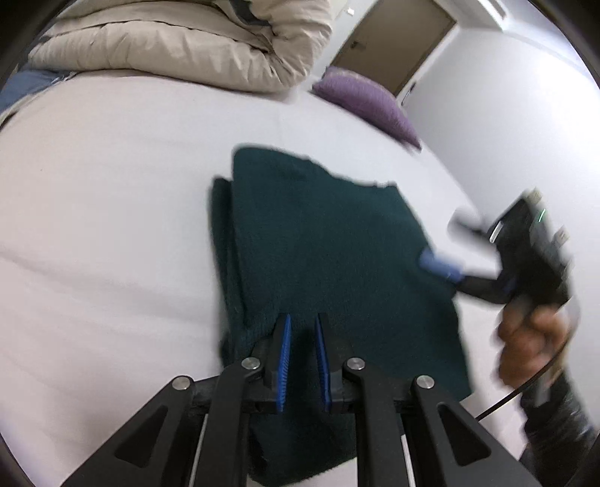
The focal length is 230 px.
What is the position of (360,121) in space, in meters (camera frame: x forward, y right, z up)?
(0.585, 0.180, 0.410)

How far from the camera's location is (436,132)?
5.160ft

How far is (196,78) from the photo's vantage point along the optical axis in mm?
303

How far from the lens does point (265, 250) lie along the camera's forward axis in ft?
0.487

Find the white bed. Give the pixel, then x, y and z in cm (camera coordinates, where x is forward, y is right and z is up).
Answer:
[105,210], at (12.7, -15.0, 3.7)

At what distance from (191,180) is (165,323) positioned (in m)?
0.129

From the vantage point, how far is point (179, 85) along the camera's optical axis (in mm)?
283

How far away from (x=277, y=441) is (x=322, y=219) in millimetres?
163

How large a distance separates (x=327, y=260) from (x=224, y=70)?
0.403 meters

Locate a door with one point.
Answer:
[394, 38]

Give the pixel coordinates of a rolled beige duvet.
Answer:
[180,41]

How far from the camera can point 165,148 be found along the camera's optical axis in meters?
0.189

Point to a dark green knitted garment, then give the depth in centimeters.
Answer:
(323, 255), 16.9 centimeters

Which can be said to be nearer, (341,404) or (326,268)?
(341,404)

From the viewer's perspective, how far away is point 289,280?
14.6cm

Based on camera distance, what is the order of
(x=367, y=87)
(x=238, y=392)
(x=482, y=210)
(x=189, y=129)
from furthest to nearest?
1. (x=482, y=210)
2. (x=367, y=87)
3. (x=189, y=129)
4. (x=238, y=392)

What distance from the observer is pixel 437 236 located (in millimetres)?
359

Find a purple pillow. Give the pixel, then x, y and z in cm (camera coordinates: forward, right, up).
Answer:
(368,101), at (56.5, 20.8, 48.1)

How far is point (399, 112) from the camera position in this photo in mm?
599

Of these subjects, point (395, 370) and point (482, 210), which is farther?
point (482, 210)

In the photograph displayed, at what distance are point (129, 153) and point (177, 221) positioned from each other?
0.110 m

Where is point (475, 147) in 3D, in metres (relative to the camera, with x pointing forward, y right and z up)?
(1.205, 1.324, 0.841)
